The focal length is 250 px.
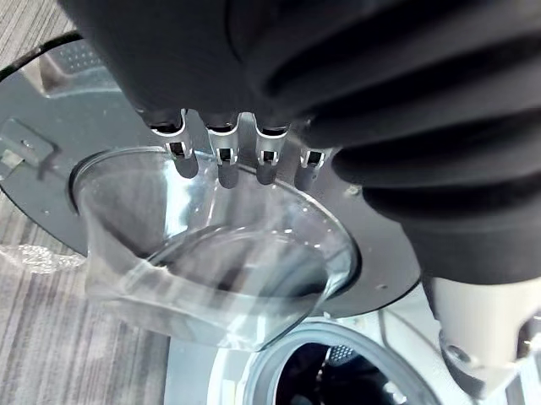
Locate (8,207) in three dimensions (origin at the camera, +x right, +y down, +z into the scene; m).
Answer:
(-0.508, -0.007, 0.478)

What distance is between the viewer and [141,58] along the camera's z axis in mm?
72

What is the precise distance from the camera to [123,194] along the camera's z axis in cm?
21.4

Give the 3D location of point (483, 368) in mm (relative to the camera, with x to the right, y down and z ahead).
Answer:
(83, 64, 103)

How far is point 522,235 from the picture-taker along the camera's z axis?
0.201 feet

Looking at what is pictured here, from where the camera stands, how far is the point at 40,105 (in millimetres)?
176

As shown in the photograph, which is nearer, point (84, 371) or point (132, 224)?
point (132, 224)

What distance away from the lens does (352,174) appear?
8.1 centimetres

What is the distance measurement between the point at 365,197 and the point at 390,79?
3.8cm

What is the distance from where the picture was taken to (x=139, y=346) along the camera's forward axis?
626 millimetres

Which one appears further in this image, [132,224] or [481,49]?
[132,224]

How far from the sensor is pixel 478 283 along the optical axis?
0.08 meters

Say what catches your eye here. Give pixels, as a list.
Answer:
- door glass [211,254]

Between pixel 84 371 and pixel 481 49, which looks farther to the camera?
pixel 84 371

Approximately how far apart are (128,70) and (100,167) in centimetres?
16.1

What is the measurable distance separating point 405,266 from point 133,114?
26.7cm

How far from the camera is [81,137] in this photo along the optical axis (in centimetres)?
18.9

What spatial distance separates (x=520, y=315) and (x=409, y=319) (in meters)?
0.34
